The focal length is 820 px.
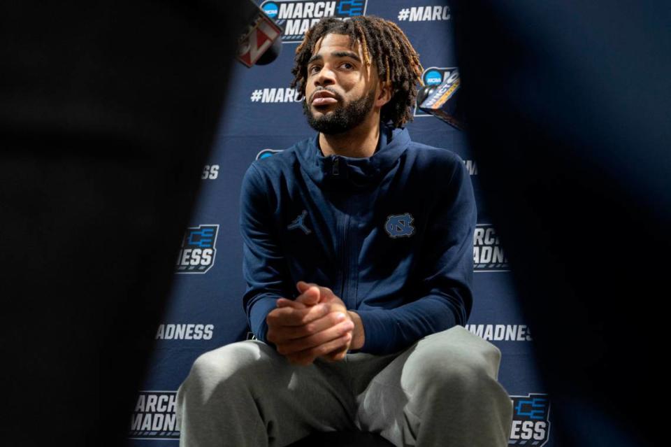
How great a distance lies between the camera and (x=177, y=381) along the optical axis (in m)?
2.06

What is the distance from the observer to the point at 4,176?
2.01 m

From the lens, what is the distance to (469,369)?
1242 millimetres

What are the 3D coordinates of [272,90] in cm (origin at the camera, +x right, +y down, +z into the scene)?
(-18, -37, 227)

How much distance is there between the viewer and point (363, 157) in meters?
1.72

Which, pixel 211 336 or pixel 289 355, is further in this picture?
pixel 211 336

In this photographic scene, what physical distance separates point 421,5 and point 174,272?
99 centimetres

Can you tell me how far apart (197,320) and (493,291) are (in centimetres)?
76

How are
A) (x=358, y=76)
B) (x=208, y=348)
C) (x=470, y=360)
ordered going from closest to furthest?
1. (x=470, y=360)
2. (x=358, y=76)
3. (x=208, y=348)

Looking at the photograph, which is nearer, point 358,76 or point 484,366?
point 484,366

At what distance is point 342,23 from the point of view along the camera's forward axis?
1819 mm

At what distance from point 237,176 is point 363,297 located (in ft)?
2.54

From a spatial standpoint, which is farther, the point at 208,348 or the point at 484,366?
the point at 208,348

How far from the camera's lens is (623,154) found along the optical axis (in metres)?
2.02

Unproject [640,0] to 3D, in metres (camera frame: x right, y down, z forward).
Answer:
(0.78, -0.57, 2.10)

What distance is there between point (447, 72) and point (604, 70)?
399mm

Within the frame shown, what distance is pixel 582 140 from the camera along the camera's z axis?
2.05m

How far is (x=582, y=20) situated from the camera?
83.8 inches

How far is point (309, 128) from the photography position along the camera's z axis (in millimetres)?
2225

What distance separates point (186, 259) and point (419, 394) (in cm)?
105

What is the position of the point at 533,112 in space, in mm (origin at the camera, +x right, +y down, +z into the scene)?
(507, -282, 2088)

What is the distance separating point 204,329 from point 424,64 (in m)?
0.91

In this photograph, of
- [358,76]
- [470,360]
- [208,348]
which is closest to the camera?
[470,360]
